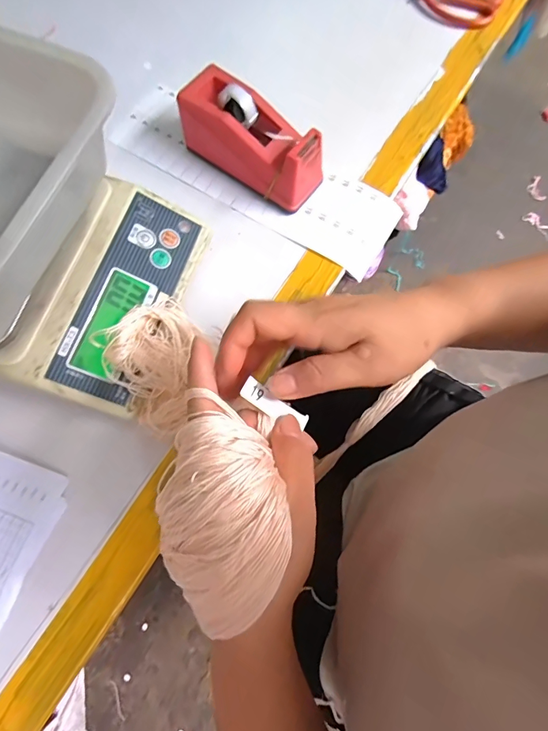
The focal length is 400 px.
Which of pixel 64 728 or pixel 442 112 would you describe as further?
pixel 64 728

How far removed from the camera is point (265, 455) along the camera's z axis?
0.710 feet

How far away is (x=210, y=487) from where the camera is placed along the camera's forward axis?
19.7 centimetres

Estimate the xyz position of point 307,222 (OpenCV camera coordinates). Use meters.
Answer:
(0.036, -0.153, 0.431)

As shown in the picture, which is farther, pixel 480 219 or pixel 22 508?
pixel 480 219

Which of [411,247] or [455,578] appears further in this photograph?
[411,247]

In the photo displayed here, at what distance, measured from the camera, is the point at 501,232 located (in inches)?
47.73

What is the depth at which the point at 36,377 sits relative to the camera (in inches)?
12.51

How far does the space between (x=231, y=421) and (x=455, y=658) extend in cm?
15.4

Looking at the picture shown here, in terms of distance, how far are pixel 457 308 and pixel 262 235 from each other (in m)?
0.24

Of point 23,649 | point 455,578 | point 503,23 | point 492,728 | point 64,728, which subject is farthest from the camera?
point 64,728

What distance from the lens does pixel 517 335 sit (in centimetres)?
29.9

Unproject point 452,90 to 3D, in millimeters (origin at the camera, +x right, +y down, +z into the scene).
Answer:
(218, -335, 491)

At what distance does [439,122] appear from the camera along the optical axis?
1.560 ft

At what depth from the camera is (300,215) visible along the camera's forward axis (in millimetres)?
436

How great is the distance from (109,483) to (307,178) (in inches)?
13.55

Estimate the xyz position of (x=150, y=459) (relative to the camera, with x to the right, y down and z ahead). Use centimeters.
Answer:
(-10.8, 8.2, 35.1)

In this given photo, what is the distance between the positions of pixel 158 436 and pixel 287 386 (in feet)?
0.51

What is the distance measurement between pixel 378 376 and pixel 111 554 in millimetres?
264

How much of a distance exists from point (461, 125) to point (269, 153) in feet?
2.44

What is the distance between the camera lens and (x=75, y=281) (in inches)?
13.49

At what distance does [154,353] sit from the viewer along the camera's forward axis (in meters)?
0.34

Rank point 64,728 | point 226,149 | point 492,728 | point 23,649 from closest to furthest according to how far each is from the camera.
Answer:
point 492,728 → point 23,649 → point 226,149 → point 64,728
